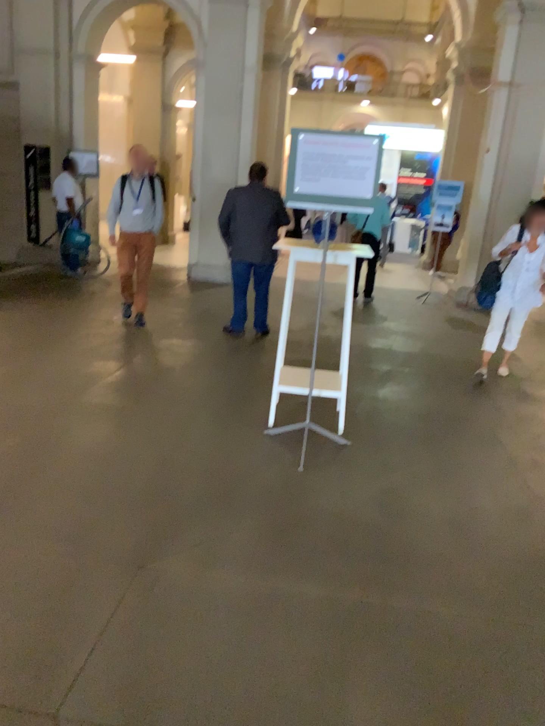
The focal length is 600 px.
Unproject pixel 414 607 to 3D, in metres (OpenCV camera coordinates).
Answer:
(0.54, 0.94, 2.30)

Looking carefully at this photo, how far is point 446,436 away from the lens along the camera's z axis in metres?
3.99

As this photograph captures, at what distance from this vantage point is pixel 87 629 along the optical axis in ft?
6.72

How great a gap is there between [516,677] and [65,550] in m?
1.75

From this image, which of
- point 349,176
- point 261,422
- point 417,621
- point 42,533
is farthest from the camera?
point 261,422

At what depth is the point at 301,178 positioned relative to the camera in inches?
128

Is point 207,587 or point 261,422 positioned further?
point 261,422

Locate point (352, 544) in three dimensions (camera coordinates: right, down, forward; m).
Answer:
(0.35, 0.82, 2.67)

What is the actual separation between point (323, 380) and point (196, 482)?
1.36 metres

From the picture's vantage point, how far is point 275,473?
129 inches

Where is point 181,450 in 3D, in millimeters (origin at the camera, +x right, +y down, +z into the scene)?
(-529, 518, 3453)

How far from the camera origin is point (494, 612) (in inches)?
90.8

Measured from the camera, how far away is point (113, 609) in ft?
7.07

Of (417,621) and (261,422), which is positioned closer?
(417,621)

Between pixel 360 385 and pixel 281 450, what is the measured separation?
152 centimetres

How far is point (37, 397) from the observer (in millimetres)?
4031

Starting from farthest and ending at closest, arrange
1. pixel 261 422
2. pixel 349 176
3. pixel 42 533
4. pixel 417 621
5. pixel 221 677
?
1. pixel 261 422
2. pixel 349 176
3. pixel 42 533
4. pixel 417 621
5. pixel 221 677

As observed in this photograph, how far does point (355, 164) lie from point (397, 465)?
1.71 metres

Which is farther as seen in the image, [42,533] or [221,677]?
[42,533]

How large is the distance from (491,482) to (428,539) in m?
0.84

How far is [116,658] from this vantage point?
194 centimetres

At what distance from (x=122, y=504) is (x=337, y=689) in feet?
4.47

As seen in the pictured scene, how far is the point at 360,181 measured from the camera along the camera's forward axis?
320 cm
